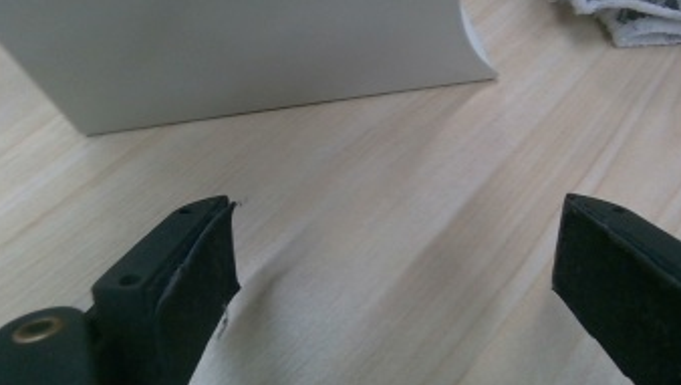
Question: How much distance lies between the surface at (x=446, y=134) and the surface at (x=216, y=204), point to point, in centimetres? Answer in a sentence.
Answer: The surface at (x=216, y=204) lies at a distance from the surface at (x=446, y=134) of about 8.4 cm.

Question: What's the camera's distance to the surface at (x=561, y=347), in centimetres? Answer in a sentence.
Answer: In camera coordinates, the surface at (x=561, y=347) has a depth of 11.2 cm.

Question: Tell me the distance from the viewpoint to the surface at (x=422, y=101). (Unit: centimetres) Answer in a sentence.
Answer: The distance between the lens and the surface at (x=422, y=101) is 15.2 cm.

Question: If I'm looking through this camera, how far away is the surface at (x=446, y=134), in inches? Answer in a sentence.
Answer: Along the camera's viewing axis, the surface at (x=446, y=134) is 5.7 in out.

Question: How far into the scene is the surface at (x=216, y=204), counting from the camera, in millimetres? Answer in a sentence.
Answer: The z-distance from the camera to the surface at (x=216, y=204) is 93 mm.

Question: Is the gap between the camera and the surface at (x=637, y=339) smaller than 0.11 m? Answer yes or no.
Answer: yes

